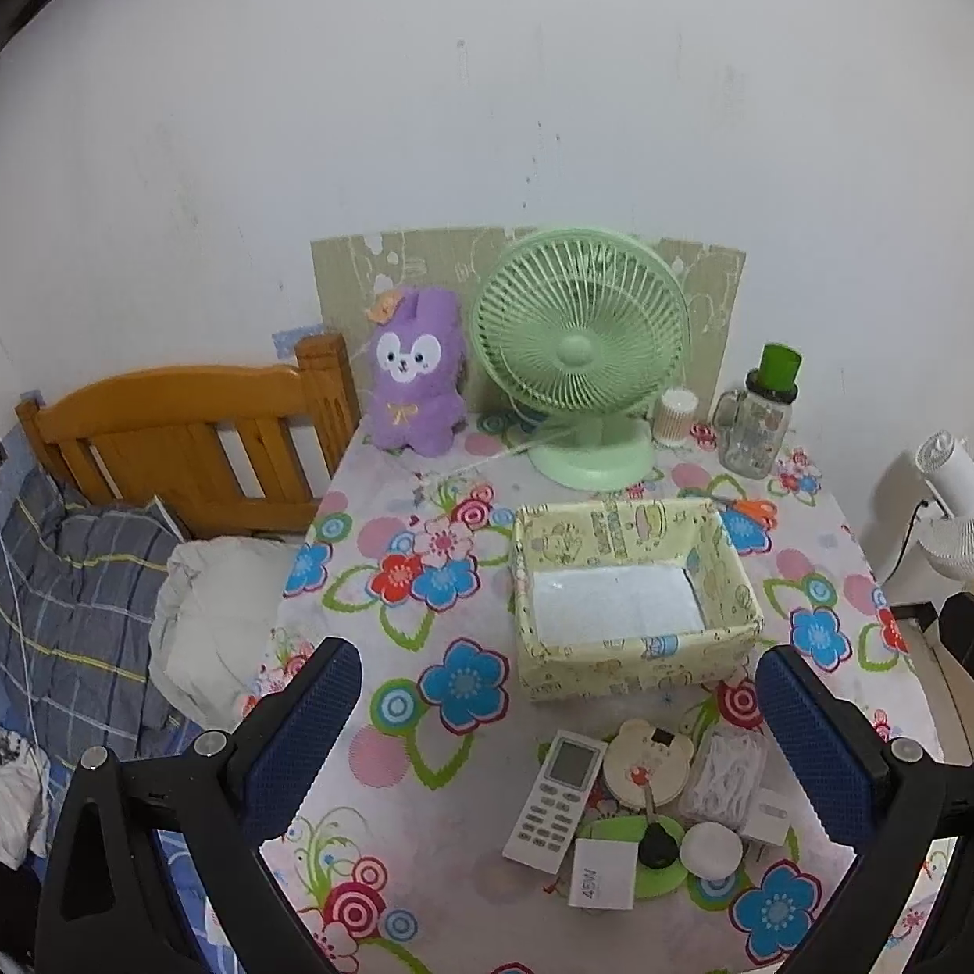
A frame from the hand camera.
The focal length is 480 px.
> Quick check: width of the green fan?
Probably around 21 cm.
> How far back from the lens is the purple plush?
About 57 cm.
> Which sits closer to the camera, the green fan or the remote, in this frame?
The remote is nearer the lens.
